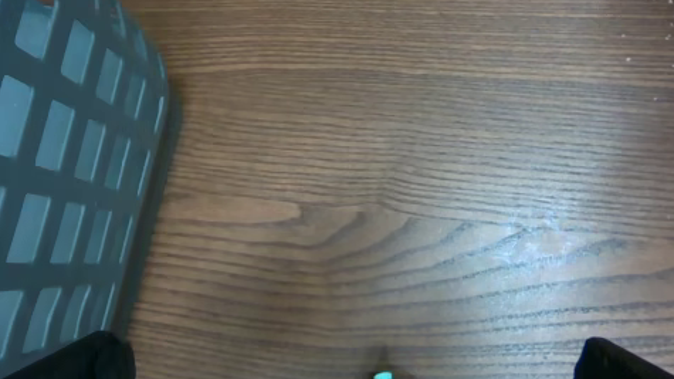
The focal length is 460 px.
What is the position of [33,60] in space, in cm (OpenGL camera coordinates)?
(-10.7, 4.6, -16.5)

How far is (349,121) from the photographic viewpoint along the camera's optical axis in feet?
0.948

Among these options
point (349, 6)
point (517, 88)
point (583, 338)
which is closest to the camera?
point (583, 338)

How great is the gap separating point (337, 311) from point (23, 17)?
20.0 centimetres

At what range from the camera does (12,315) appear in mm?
173

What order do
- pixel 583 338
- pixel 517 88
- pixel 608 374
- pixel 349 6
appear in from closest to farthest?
pixel 608 374 → pixel 583 338 → pixel 517 88 → pixel 349 6

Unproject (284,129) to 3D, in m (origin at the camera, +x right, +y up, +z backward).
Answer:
(-0.033, 0.038, -0.295)

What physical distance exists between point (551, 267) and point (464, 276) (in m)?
0.048

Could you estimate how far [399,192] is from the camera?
276 millimetres

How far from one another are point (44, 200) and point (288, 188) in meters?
0.136

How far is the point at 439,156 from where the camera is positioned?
0.276 metres

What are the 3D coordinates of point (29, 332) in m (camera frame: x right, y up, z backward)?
(-0.122, -0.057, -0.183)

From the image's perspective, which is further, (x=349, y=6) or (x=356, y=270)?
(x=349, y=6)

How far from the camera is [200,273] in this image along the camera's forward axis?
0.286m

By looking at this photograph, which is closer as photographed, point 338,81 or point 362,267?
point 362,267

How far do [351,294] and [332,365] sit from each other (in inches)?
1.63

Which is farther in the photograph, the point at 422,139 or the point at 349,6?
the point at 349,6

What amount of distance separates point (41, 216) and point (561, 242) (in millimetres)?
254

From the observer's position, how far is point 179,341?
0.280m

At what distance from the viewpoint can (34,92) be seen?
0.550 feet

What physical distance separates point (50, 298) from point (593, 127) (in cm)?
29.1

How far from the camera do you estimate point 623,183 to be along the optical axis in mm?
256

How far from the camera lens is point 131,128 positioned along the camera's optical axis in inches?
9.25
